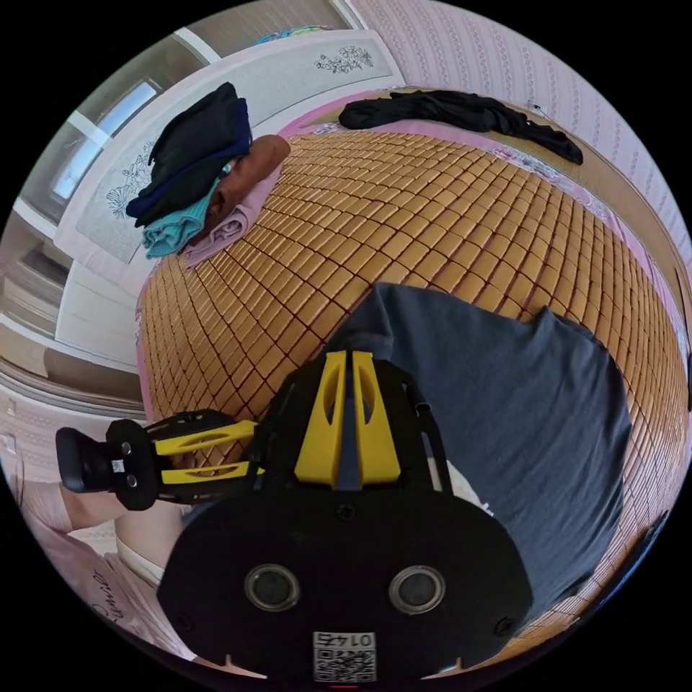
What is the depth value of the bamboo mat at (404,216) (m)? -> About 0.22 m from the camera.
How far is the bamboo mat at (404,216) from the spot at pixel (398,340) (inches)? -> Close to 7 in.
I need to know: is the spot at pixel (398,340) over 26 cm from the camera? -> Nope.
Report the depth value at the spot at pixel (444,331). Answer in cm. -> Its depth is about 17 cm.
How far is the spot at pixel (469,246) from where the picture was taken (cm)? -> I'd estimate 19 cm.
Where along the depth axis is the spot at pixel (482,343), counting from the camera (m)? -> It's roughly 0.16 m from the lens.
